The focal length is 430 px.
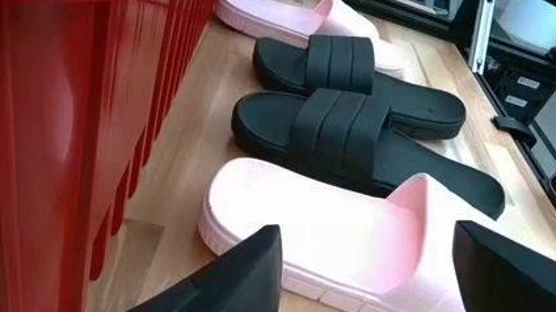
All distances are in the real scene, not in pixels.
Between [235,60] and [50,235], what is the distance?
1.193ft

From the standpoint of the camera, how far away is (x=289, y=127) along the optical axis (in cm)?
36.0

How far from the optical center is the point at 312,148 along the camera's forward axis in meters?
0.33

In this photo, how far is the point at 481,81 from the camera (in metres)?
0.64

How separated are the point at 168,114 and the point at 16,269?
252 millimetres

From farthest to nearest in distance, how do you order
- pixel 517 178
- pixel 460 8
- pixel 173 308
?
pixel 460 8 → pixel 517 178 → pixel 173 308

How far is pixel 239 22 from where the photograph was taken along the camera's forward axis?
0.52 metres

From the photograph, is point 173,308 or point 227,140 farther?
point 227,140

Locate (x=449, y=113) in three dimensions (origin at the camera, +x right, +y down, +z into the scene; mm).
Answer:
(189, -47, 450)

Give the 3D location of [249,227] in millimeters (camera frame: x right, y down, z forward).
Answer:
(-16, 43, 260)

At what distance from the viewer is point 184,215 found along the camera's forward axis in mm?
295

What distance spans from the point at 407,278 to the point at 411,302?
0.054ft

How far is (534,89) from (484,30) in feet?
0.68

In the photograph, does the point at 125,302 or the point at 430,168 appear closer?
the point at 125,302

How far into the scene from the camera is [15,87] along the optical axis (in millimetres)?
98

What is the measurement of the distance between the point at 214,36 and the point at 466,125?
1.060ft

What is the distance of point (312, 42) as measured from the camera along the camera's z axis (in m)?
0.46

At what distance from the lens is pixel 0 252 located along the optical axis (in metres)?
0.12

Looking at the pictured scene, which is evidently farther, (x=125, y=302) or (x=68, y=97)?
(x=125, y=302)

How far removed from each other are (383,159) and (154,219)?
184 mm

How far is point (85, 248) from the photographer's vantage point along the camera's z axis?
0.532 feet

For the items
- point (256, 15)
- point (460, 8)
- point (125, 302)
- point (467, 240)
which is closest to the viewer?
point (467, 240)

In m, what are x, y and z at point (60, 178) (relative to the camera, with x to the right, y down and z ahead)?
(-0.060, 0.007, 0.128)
